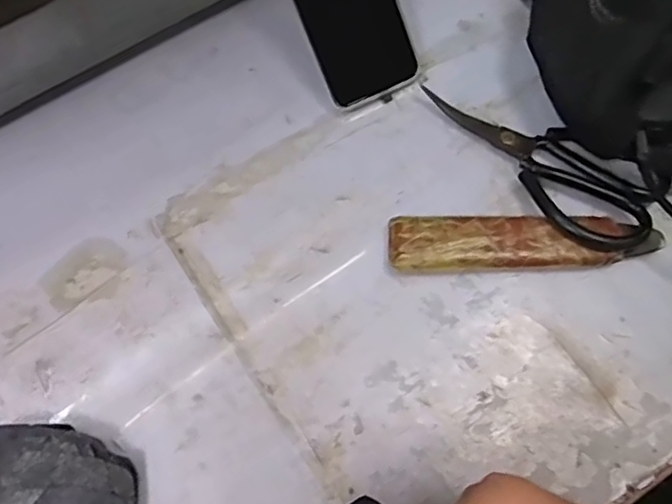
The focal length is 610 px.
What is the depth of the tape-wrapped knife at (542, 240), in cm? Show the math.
Edges: (388, 244), (664, 244)
Real size across the line of sight ≈ 19.2 cm
Size in the image = 664 − 388 = 276 px
Depth = focal length × real size / size in the image = 610 × 19.2 / 276 = 42.4 cm
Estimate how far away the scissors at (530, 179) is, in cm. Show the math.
Edges: (422, 86), (643, 253)
Real size across the line of sight ≈ 19.9 cm
Size in the image = √((643 − 422)² + (253 − 86)²) = 277 px
Depth = focal length × real size / size in the image = 610 × 19.9 / 277 = 43.8 cm
